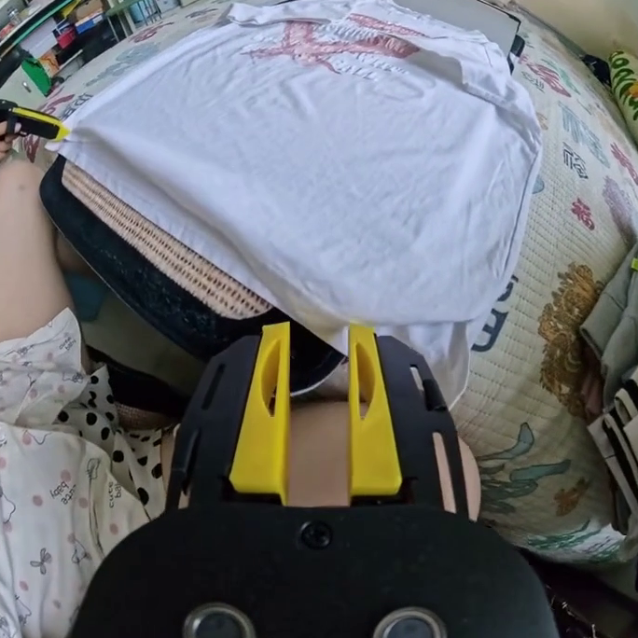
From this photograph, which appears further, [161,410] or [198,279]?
[161,410]

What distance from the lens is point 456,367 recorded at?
0.270 metres

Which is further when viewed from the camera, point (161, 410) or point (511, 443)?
point (161, 410)

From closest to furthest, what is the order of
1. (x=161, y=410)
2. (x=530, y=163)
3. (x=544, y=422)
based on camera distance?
(x=544, y=422) < (x=530, y=163) < (x=161, y=410)

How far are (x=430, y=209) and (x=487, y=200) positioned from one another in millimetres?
102

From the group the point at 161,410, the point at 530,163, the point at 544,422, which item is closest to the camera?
the point at 544,422

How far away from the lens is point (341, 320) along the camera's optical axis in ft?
0.893

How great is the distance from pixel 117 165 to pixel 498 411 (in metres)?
0.639

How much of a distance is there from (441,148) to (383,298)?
0.774ft

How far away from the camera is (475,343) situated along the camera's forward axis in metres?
0.275

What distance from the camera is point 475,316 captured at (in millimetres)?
271

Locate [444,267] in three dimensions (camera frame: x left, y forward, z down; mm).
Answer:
(-140, 273, -59)

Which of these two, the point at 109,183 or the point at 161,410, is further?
the point at 161,410

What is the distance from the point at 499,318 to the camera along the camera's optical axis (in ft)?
0.915

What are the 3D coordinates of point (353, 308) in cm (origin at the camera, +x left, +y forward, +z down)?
(-3.6, 27.1, -1.2)

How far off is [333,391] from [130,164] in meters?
0.430

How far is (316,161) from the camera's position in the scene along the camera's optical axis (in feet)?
0.946

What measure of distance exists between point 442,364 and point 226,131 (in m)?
0.403

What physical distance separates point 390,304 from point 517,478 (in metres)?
0.313

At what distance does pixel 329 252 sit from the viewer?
10.69 inches

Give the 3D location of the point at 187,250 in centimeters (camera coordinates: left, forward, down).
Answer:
(15.6, 28.6, -8.3)

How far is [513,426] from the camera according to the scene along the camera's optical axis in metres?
0.262

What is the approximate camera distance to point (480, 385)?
27.1 centimetres
